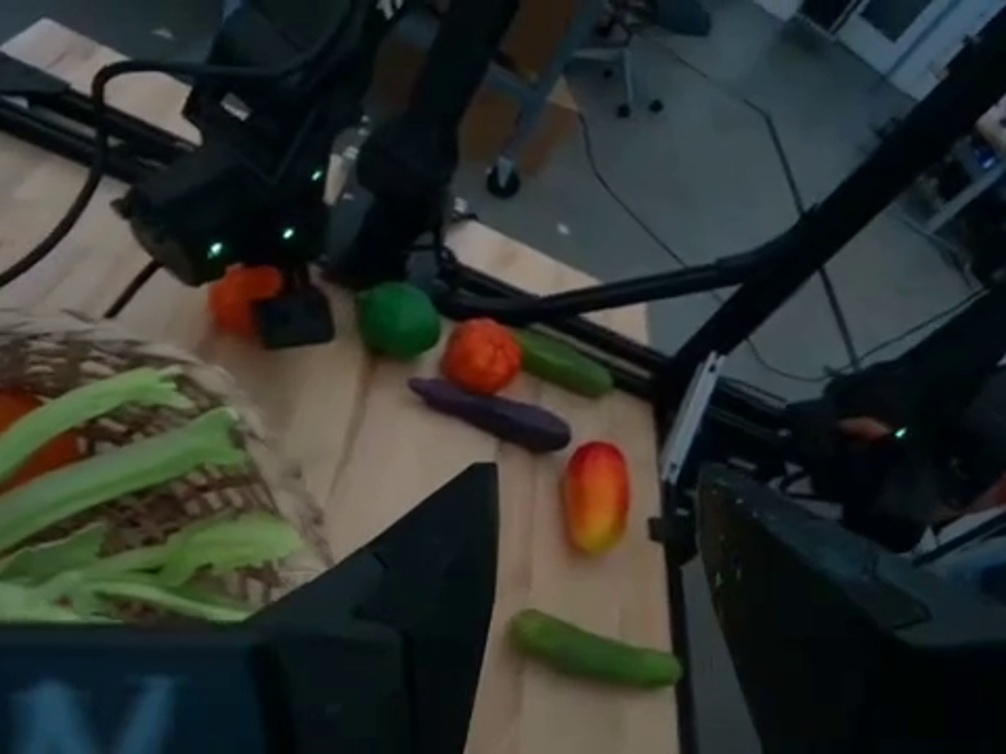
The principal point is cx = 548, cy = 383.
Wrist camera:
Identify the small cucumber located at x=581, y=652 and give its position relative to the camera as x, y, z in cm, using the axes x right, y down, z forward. (2.7, 21.4, 53.8)
